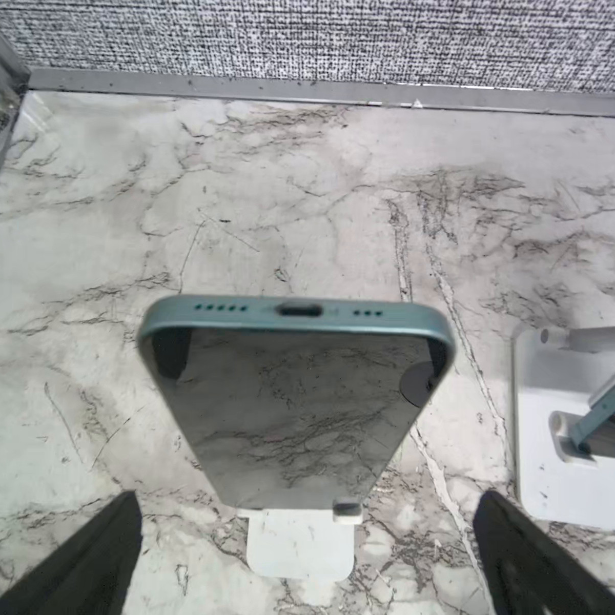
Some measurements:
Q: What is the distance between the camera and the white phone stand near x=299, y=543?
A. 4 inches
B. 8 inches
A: B.
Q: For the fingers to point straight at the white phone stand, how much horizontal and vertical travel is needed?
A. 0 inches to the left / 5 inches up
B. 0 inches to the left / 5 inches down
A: B.
